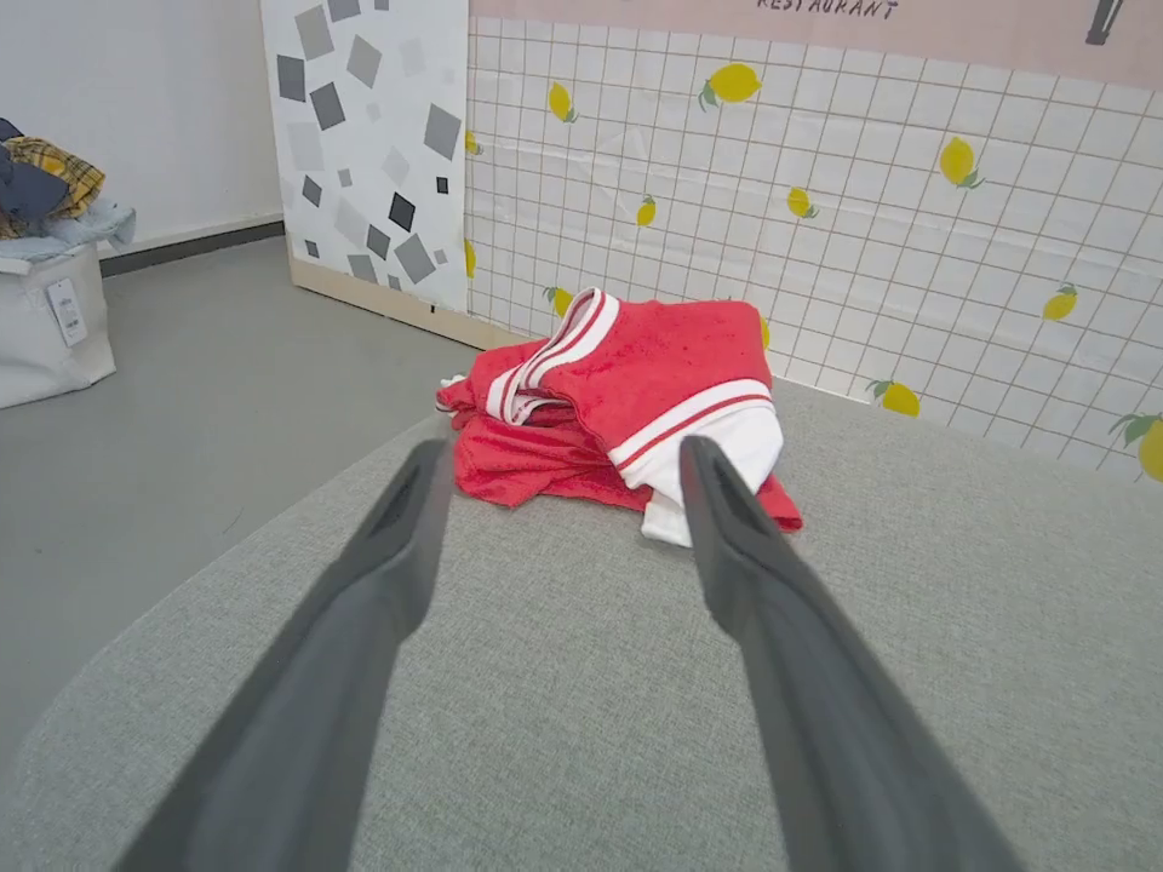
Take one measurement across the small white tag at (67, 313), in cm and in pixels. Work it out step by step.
Physical span ≈ 11.2 cm
Opposite edges: (57, 282), (77, 341)
Span in pixels = √((77 − 57)² + (341 − 282)²) = 62 px
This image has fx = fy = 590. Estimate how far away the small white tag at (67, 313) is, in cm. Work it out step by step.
Distance = focal length × physical span / span in pixels = 590 × 11.2 / 62 = 106.6 cm
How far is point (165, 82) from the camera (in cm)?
150.1
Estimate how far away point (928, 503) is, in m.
0.346
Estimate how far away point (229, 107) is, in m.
1.650
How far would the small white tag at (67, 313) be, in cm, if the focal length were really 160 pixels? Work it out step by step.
Distance = focal length × physical span / span in pixels = 160 × 11.2 / 62 = 28.9 cm
